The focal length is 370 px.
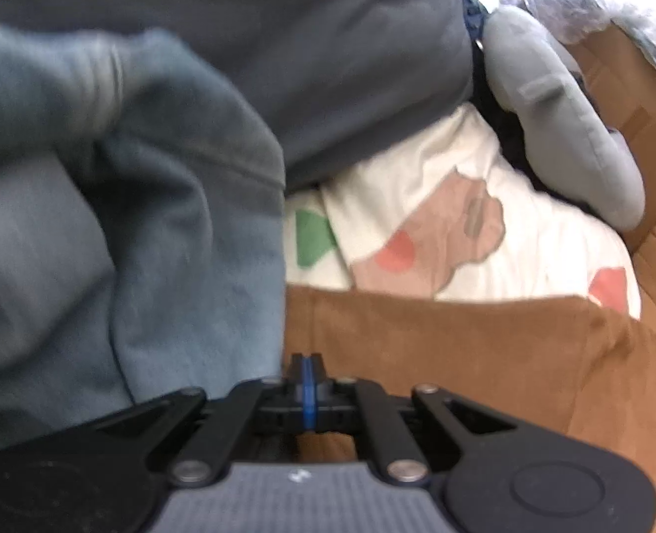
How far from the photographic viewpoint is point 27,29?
10.7cm

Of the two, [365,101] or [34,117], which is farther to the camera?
[365,101]

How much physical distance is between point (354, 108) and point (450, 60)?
0.113 m

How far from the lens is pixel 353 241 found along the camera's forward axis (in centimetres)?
26.9

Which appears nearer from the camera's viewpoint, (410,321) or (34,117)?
(34,117)

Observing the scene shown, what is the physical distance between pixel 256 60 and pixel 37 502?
23.4 cm

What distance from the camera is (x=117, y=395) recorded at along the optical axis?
109 millimetres

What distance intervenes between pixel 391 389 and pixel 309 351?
1.78 inches

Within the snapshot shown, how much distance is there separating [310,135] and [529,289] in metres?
0.194

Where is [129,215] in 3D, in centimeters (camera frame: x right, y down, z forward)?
(-6.8, -1.8, 11.3)

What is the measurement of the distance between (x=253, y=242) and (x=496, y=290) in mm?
171

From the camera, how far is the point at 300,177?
27.0 centimetres

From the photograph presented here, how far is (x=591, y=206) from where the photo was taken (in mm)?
295

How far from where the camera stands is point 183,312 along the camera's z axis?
13.4cm

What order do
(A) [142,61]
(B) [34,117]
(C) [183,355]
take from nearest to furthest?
(B) [34,117] < (A) [142,61] < (C) [183,355]

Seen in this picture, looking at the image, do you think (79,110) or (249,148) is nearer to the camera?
(79,110)

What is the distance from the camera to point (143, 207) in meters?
0.116

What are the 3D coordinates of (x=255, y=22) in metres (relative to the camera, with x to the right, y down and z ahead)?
(-0.041, -0.149, 0.185)

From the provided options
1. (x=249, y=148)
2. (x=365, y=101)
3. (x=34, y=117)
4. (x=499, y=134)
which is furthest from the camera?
(x=499, y=134)

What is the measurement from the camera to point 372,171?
0.288 meters

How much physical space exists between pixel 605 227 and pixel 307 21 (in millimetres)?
330

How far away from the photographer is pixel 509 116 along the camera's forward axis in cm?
33.5

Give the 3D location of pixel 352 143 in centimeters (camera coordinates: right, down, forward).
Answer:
(1.9, -9.4, 26.9)
